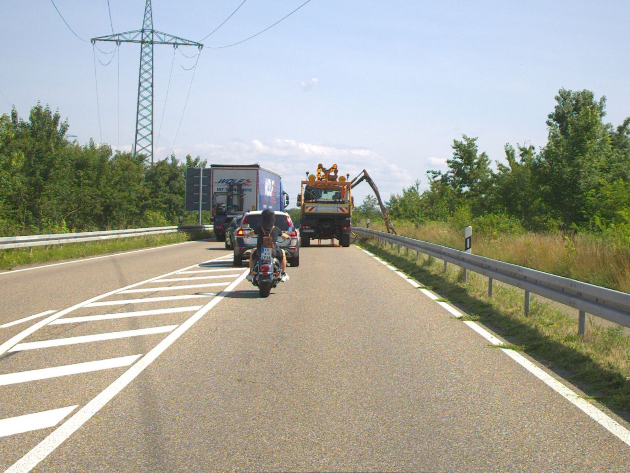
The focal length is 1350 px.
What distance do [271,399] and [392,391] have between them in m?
1.14

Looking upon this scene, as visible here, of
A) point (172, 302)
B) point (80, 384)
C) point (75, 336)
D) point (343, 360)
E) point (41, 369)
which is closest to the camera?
point (80, 384)

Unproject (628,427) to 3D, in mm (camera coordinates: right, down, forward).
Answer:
(2224, 1346, 9557)

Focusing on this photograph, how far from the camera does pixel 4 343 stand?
15160 mm

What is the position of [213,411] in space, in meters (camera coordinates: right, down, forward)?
(-0.77, 1.31, 10.20)

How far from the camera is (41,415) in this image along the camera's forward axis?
991 cm

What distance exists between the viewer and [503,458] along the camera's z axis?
8319 millimetres

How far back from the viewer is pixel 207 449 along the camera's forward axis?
858cm

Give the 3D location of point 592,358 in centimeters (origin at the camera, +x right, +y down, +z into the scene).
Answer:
(273, 119, 1327)

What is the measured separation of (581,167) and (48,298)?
3786cm

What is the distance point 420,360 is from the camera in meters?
13.8

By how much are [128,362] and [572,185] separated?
157ft

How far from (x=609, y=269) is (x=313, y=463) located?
72.2 ft

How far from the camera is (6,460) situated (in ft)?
26.8

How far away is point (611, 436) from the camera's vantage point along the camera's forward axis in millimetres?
9142

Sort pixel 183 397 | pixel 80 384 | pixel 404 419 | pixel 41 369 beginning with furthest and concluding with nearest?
1. pixel 41 369
2. pixel 80 384
3. pixel 183 397
4. pixel 404 419

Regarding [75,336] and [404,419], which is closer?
[404,419]

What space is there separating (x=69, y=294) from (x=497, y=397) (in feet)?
46.2

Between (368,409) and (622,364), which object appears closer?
(368,409)

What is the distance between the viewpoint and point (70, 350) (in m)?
14.5

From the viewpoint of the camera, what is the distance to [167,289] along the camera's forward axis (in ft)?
84.1

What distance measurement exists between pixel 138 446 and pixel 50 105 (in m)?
67.6

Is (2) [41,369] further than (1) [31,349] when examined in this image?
No
